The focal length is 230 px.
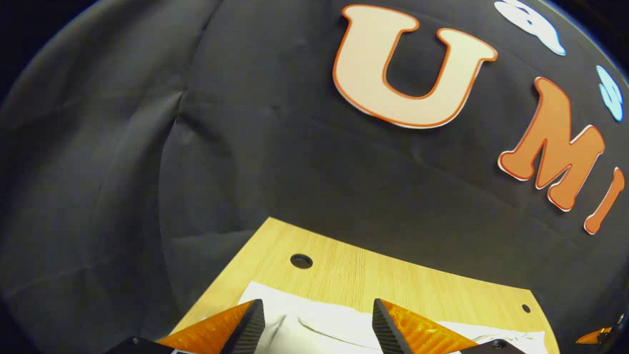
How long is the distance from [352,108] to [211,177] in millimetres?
381

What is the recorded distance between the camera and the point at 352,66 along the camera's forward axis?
0.43 meters

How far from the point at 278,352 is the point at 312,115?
0.53 metres

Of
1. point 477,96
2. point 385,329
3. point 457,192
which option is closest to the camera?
point 385,329

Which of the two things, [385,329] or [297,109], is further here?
[297,109]

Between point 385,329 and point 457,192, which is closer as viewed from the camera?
point 385,329

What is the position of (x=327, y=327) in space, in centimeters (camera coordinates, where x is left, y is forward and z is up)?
(-2.1, 31.5, -29.3)

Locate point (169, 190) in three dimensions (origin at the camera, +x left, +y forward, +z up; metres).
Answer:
(0.349, 0.472, -0.025)

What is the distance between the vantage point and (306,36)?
0.43m

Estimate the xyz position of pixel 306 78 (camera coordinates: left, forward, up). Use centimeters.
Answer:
(1.9, 47.6, 25.6)

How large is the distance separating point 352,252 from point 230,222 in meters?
0.36

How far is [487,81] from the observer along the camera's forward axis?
0.37 metres

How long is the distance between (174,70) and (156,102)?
0.09m

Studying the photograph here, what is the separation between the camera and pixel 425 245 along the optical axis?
0.58 m

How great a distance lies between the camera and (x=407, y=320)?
0.10 metres

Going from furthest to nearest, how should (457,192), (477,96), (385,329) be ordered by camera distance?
(457,192) → (477,96) → (385,329)

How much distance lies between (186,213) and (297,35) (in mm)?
559

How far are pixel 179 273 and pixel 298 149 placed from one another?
0.53 metres

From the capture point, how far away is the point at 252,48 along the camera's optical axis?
1.384ft

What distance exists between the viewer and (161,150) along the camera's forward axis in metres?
0.43

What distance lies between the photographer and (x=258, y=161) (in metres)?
0.56

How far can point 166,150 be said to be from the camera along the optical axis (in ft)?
1.45

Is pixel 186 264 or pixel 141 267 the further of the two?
pixel 186 264
